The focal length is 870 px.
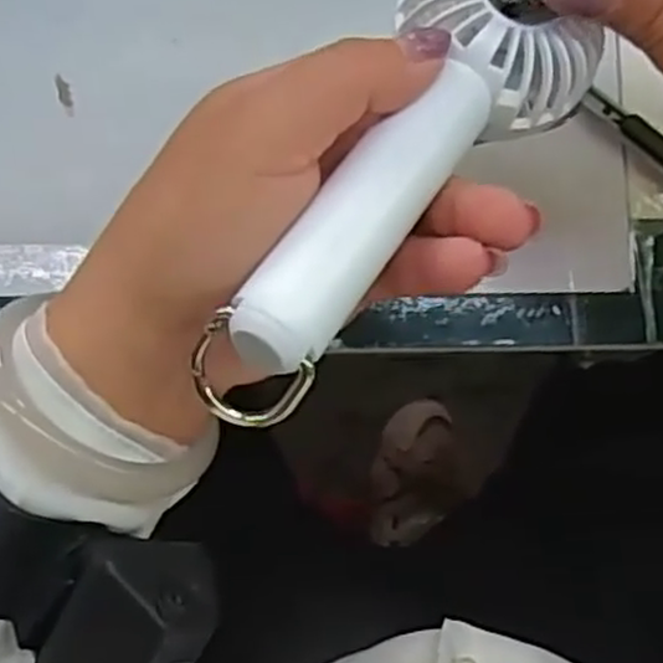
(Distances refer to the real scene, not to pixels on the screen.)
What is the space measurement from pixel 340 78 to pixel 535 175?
16.0 centimetres

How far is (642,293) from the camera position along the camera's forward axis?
13.90 inches

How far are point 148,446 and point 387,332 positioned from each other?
0.14 metres

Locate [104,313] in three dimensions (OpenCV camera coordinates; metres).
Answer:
(-0.058, -0.005, 0.220)

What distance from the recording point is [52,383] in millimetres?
217

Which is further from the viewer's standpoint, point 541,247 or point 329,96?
point 541,247

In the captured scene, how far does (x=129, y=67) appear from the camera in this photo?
1.139 feet

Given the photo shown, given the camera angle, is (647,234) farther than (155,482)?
Yes

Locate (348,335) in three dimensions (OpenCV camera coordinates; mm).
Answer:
(6, 2, 344)

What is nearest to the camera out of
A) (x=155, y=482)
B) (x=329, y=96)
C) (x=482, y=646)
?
(x=329, y=96)

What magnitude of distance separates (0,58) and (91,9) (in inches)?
1.66

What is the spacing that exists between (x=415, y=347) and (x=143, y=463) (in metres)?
0.14

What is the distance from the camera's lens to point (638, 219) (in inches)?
14.00

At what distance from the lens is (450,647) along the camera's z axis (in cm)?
31.1

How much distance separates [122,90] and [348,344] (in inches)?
5.41

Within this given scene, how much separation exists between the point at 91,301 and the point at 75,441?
0.118 feet

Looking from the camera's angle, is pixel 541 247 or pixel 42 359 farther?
pixel 541 247

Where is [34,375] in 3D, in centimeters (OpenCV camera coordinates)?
(-7.6, 1.1, 21.8)

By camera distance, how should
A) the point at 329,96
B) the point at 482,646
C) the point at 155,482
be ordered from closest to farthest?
the point at 329,96, the point at 155,482, the point at 482,646

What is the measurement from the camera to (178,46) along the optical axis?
350mm

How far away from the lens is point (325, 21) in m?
0.36

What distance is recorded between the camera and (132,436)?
227 millimetres

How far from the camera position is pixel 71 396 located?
0.713ft
